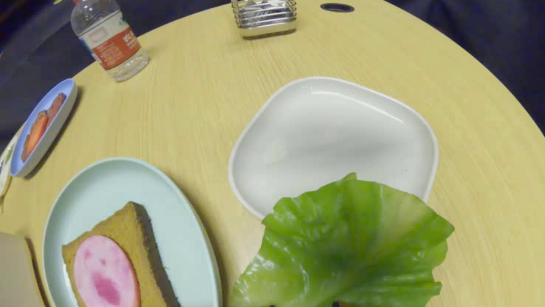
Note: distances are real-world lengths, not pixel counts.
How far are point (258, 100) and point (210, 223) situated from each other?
0.128 metres

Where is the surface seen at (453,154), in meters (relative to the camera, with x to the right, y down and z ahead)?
(0.151, -0.009, 0.160)

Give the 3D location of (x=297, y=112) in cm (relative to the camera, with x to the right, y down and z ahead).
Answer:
(2.0, -4.0, 20.0)

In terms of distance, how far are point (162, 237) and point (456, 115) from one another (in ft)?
0.944

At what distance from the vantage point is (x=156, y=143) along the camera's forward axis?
20.8 centimetres

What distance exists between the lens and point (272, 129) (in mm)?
192

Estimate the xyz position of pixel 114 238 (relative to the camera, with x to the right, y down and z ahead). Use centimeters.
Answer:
(-12.0, 6.1, 13.6)

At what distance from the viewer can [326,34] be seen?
277 millimetres

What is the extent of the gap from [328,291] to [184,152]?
164 mm

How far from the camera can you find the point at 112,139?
0.226 metres

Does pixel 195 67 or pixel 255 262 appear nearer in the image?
pixel 255 262

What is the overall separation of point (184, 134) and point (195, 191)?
67 millimetres

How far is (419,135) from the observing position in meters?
0.172

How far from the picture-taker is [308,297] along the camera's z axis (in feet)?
0.378

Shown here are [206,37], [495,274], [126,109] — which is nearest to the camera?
[495,274]

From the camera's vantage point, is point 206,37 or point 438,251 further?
point 206,37

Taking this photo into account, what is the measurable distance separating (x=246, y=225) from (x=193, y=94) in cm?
16.8

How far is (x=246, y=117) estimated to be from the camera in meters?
0.206

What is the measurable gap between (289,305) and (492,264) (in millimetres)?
164

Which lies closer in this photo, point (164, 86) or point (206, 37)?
point (164, 86)

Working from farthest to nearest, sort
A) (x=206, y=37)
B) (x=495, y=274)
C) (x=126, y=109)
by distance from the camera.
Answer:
1. (x=206, y=37)
2. (x=126, y=109)
3. (x=495, y=274)

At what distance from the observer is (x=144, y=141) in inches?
8.36

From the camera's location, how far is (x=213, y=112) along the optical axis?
0.216 metres
